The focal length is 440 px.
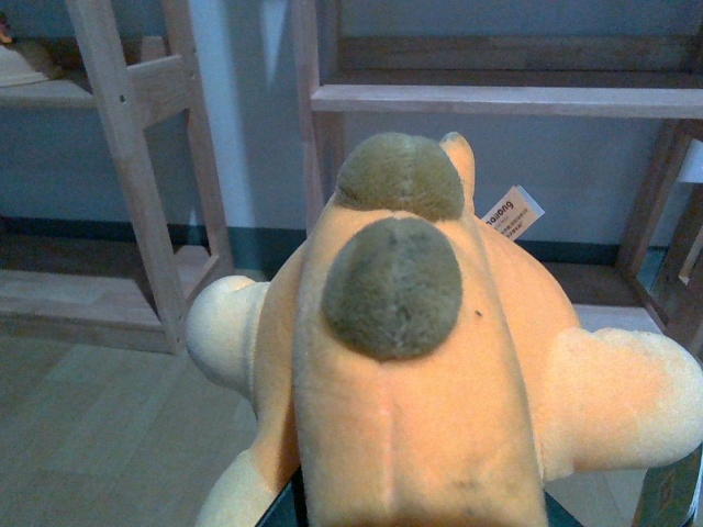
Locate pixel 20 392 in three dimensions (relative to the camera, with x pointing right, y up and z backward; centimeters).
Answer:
(-60.2, -22.6, -78.6)

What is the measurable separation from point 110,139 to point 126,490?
0.52 meters

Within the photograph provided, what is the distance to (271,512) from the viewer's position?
0.237ft

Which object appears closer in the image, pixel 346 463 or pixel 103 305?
pixel 346 463

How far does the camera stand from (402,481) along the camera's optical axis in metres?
0.06

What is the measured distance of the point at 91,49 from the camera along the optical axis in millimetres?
584

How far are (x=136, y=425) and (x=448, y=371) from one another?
79.5cm

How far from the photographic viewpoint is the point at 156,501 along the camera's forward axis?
0.62m

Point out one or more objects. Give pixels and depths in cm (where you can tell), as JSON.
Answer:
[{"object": "shelf", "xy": [505, 98]}, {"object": "orange plush animal", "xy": [416, 374], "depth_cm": 6.7}]

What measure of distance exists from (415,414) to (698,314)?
0.89 meters

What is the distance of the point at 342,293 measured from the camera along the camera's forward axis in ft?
0.23

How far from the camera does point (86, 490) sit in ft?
2.08

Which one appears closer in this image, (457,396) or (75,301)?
(457,396)

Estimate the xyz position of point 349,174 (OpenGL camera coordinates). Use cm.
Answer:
(0.0, 1.9, -9.0)

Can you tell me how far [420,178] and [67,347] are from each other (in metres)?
0.99

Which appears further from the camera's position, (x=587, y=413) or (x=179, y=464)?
(x=179, y=464)

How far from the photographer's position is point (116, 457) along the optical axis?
67.7 centimetres

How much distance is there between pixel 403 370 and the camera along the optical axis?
0.07 meters
